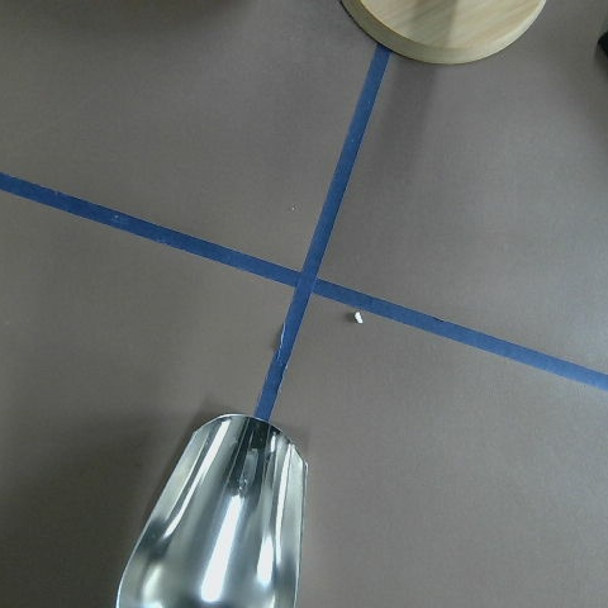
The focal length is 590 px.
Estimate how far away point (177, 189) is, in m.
0.359
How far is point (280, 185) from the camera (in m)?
0.364
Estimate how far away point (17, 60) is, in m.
0.353
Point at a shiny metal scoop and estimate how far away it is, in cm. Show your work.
Pixel: (202, 522)
Endpoints: (154, 509), (302, 520)
Span in the image = √((302 − 154)² + (520 − 509)²) = 148 px
True span ≈ 8.7 cm
Distance from the camera = focal length × true span ÷ span in the image = 590 × 8.7 ÷ 148 = 34.7 cm
